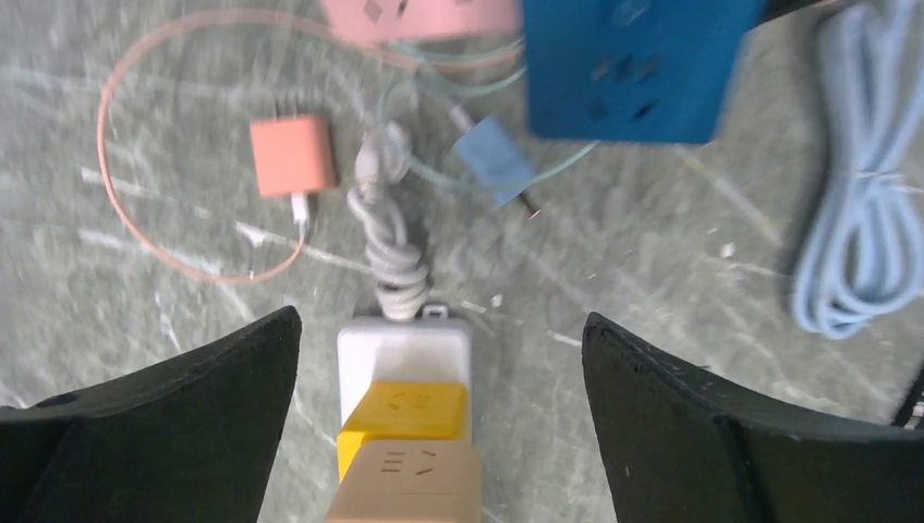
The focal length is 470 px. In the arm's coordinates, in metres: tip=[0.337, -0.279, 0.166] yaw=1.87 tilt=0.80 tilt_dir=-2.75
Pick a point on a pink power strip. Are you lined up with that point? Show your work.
Pink power strip: pixel (367, 21)
Going straight down, the gripper lands at: (474, 271)
Offset right in the image ~ -0.039 m
Offset up in the image ~ 0.114 m
Image right, in the arm's axes = (cos(yaw), sin(yaw)) = (cos(1.87), sin(1.87)) = (-0.295, 0.956)
Image up, in the arm's axes = (-sin(yaw), cos(yaw)) = (-0.956, -0.295)
Move = offset right * image right + offset up * image up = -0.039 * (-0.295, 0.956) + 0.114 * (-0.956, -0.295) = (-0.097, -0.071) m
Target = tip + move = (0.337, -0.279) + (-0.097, -0.071) = (0.240, -0.350) m
Distance to move = sqrt((-0.097)**2 + (-0.071)**2) = 0.120 m
Lined up (within 0.02 m)? 0.120 >= 0.02, so no
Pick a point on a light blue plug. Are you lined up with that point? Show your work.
Light blue plug: pixel (486, 147)
Going straight down, the gripper lands at: (474, 271)
Offset right in the image ~ 0.008 m
Offset up in the image ~ 0.070 m
Image right, in the arm's axes = (cos(yaw), sin(yaw)) = (cos(1.87), sin(1.87)) = (-0.295, 0.956)
Image up, in the arm's axes = (-sin(yaw), cos(yaw)) = (-0.956, -0.295)
Move = offset right * image right + offset up * image up = 0.008 * (-0.295, 0.956) + 0.070 * (-0.956, -0.295) = (-0.069, -0.013) m
Target = tip + move = (0.337, -0.279) + (-0.069, -0.013) = (0.268, -0.292) m
Distance to move = sqrt((-0.069)**2 + (-0.013)**2) = 0.070 m
Lined up (within 0.02 m)? 0.070 >= 0.02, so no
